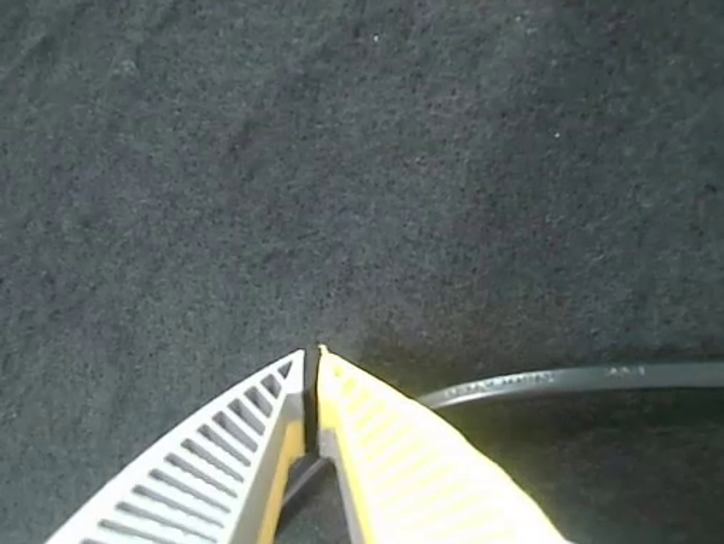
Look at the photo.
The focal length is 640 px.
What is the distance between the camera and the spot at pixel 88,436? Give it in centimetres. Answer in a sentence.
The distance from the camera to the spot at pixel 88,436 is 14.9 centimetres.
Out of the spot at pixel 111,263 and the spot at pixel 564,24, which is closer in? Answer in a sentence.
In this photo, of the spot at pixel 111,263 and the spot at pixel 564,24, the one closer to the camera is the spot at pixel 564,24.
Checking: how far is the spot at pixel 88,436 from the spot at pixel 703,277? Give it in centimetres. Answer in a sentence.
Measured point to point, the spot at pixel 88,436 and the spot at pixel 703,277 are 13.4 centimetres apart.
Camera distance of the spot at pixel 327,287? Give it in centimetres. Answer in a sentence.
In camera coordinates, the spot at pixel 327,287 has a depth of 13.6 centimetres.
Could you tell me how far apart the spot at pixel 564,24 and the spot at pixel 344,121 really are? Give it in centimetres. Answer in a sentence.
Between the spot at pixel 564,24 and the spot at pixel 344,121, the distance is 4.6 centimetres.
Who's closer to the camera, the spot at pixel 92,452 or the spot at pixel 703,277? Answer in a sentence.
Of the spot at pixel 92,452 and the spot at pixel 703,277, the lower depth value goes to the spot at pixel 703,277.
